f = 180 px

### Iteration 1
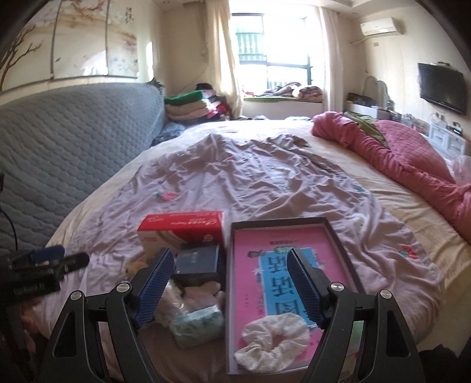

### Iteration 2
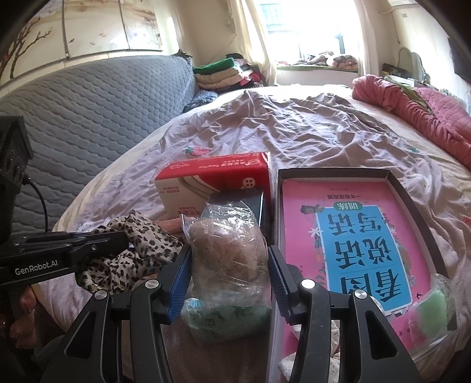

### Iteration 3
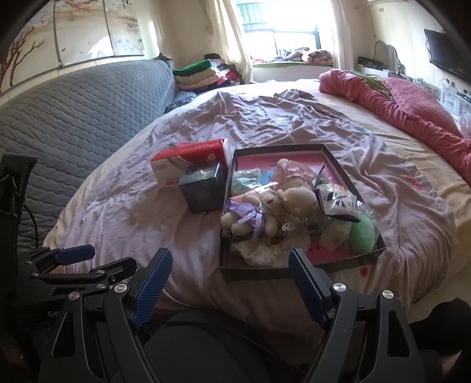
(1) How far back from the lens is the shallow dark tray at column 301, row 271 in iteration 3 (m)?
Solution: 0.091 metres
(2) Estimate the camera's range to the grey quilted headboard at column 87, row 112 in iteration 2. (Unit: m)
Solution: 0.513 metres
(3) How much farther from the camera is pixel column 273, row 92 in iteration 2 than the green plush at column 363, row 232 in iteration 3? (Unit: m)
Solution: 0.944 metres
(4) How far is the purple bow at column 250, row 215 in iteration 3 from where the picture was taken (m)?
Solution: 0.213 metres
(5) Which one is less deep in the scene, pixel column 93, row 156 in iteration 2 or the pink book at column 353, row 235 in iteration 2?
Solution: The pink book at column 353, row 235 in iteration 2
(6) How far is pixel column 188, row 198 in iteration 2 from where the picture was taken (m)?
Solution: 0.266 metres
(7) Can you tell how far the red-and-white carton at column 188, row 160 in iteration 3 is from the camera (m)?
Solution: 0.371 metres
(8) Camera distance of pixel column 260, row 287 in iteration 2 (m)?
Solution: 0.098 metres
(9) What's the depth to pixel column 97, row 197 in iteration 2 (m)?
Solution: 0.414 metres
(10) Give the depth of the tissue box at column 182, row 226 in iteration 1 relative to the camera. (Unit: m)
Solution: 0.328 metres
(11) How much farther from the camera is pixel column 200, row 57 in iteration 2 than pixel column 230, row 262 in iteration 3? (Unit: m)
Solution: 1.826 metres
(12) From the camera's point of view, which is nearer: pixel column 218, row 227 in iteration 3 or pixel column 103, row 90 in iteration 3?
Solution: Pixel column 218, row 227 in iteration 3
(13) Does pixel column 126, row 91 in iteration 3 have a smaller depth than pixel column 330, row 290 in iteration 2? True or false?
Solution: False
